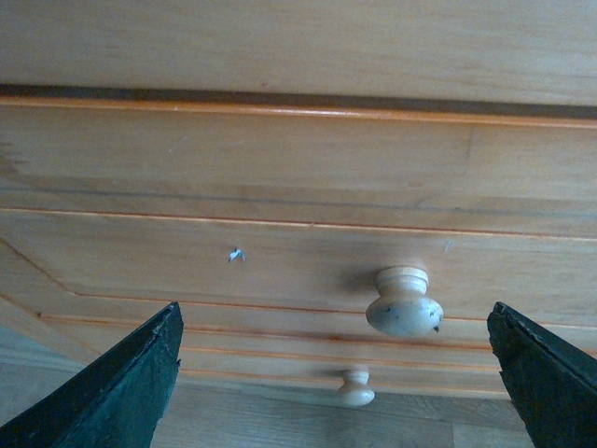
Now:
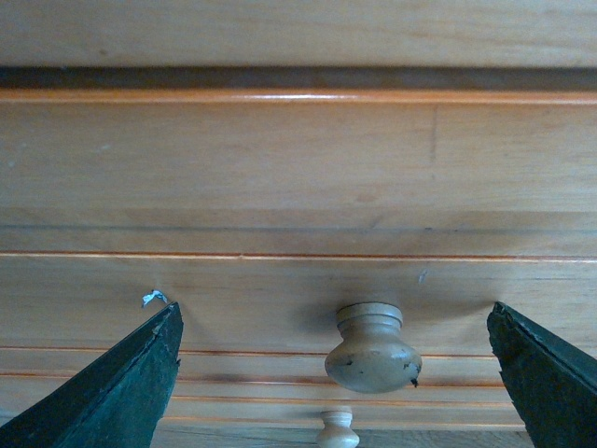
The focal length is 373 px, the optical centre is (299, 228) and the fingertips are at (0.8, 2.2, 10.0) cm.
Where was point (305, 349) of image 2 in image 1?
[341, 307]
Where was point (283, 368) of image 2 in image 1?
[318, 324]
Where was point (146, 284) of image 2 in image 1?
[231, 244]
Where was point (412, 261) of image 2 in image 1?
[442, 233]
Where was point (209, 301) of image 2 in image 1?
[277, 260]
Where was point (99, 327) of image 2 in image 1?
[180, 279]
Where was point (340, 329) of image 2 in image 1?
[378, 287]
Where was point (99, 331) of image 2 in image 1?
[178, 284]
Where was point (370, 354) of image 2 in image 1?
[405, 303]
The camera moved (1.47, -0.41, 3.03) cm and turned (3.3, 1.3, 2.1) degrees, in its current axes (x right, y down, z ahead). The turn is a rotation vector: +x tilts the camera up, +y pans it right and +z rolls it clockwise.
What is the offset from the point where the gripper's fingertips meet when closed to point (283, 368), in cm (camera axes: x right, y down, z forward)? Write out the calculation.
Same point in image 1: (318, 324)
Lens distortion: small
Without the rotation = (318, 324) rotated by (-3.3, -1.3, -2.1) degrees = (314, 347)
Shift in x = 314 - 283 = 31 px
Pixels from centre = 314 - 299 = 15 px
Depth = (focal length * move right - pixels from centre * move ahead) / shift = (373 * 1.47 - 15 * 3.03) / 31 = (548.31 - 45.45) / 31 = 502.86 / 31 = 16.2 cm
Right of the camera = (x - centre x) * depth / focal length = (283 - 299) * 16.2 / 373 = -0.7 cm
Down from the camera = (y - centre y) * depth / focal length = (368 - 228) * 16.2 / 373 = 6.1 cm
From the fingertips = (right, down, depth) - fingertips = (-0.7, 6.1, 16.2) - (0.8, 2.2, 10.0) = (-1.5, 3.9, 6.2) cm
Would the fingertips close on that exact spot? no
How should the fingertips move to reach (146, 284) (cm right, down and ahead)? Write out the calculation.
Same point in image 1: (231, 244)
Lens distortion: small
Without the rotation = (231, 244) rotated by (-3.3, -1.3, -2.1) degrees = (223, 268)
Shift in x = 223 - 146 = 77 px
Pixels from centre = 223 - 299 = -76 px
Depth = (focal length * move right - pixels from centre * move ahead) / shift = (373 * 1.47 - (-76) * 3.03) / 77 = (548.31 - (-230.28)) / 77 = 778.59 / 77 = 10.1 cm
Right of the camera = (x - centre x) * depth / focal length = (146 - 299) * 10.1 / 373 = -4.1 cm
Down from the camera = (y - centre y) * depth / focal length = (284 - 228) * 10.1 / 373 = 1.5 cm
From the fingertips = (right, down, depth) - fingertips = (-4.1, 1.5, 10.1) - (0.8, 2.2, 10.0) = (-4.9, -0.7, 0.1) cm
Would the fingertips close on that exact spot? maybe
